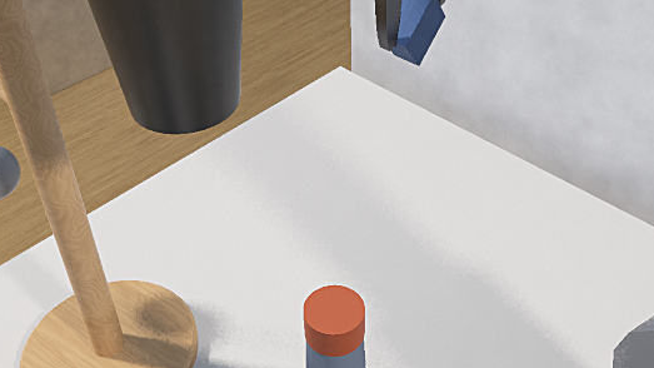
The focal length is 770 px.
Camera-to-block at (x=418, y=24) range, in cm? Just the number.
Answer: 51.4
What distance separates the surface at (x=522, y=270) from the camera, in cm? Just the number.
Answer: 69.6
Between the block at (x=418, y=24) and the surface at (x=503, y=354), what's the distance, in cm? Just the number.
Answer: 28.3
